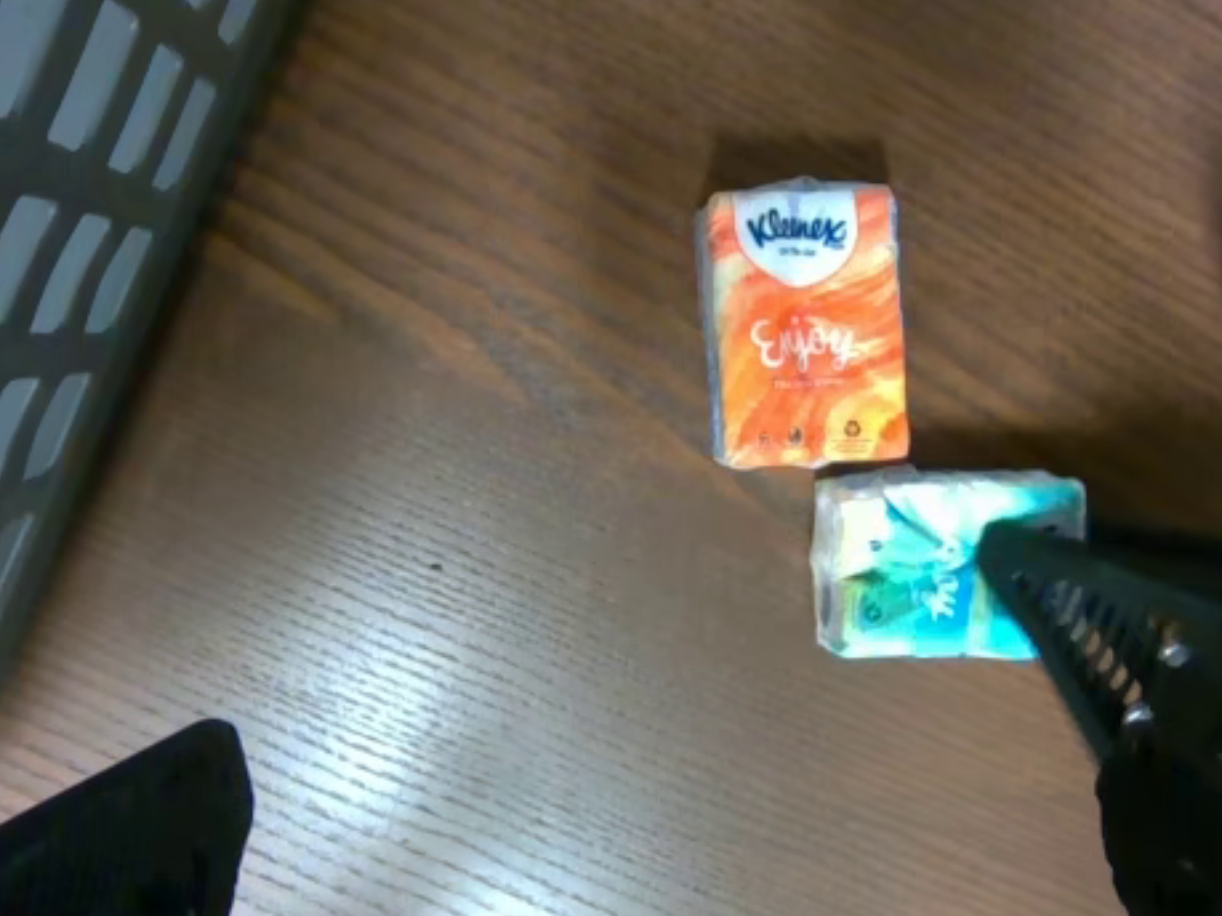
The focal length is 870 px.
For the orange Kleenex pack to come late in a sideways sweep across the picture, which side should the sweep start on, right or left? left
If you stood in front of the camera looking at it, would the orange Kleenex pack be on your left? yes
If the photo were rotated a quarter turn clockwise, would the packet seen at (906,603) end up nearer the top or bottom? bottom
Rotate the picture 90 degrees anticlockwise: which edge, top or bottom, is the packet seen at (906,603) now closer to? top
